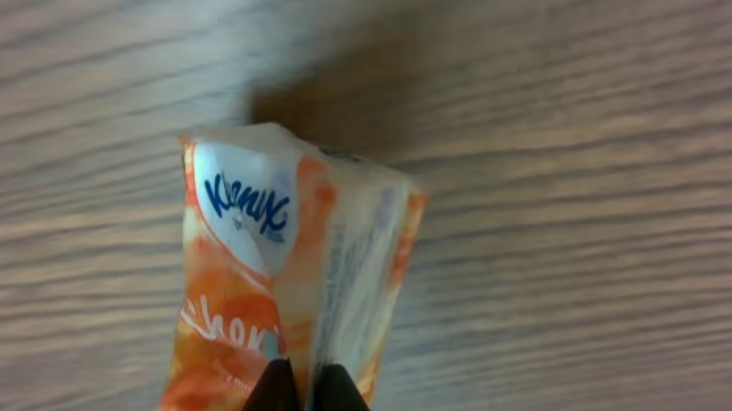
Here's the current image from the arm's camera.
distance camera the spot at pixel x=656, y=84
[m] 0.155 meters
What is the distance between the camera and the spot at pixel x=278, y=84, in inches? 5.7 inches
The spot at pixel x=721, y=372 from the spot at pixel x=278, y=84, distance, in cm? 19.1 centimeters
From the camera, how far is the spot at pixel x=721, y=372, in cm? 19.9 centimeters
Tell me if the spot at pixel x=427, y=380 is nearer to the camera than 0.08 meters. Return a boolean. False
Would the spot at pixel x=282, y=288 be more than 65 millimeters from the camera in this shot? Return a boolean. True
